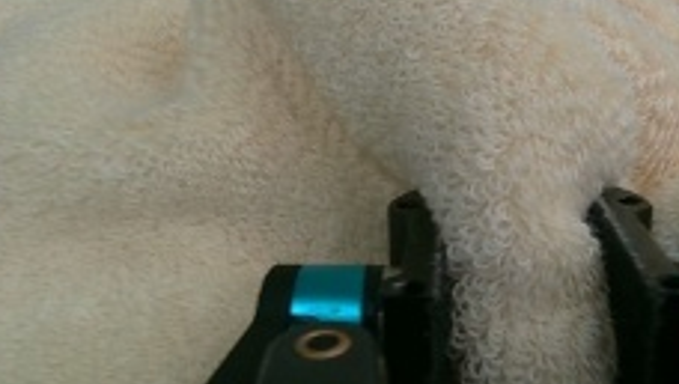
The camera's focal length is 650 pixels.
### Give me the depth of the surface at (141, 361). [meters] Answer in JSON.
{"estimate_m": 0.117}

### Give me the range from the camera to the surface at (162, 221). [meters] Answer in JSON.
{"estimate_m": 0.140}

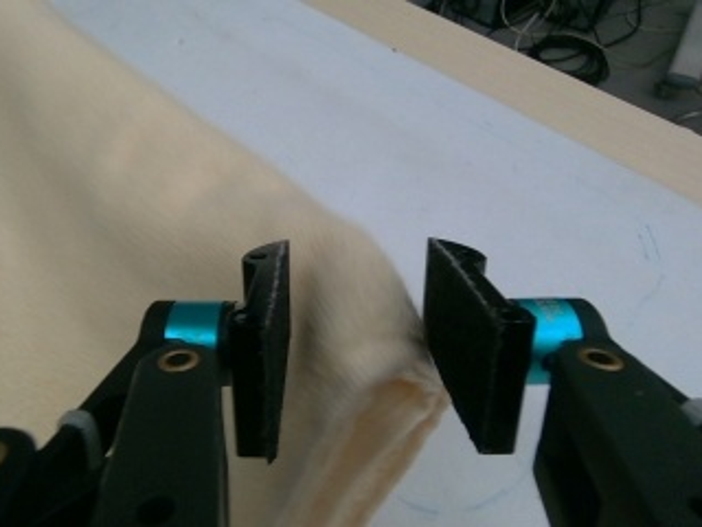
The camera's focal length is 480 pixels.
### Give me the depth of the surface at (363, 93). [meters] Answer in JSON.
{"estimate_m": 0.291}

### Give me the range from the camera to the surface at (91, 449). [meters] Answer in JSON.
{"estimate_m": 0.059}

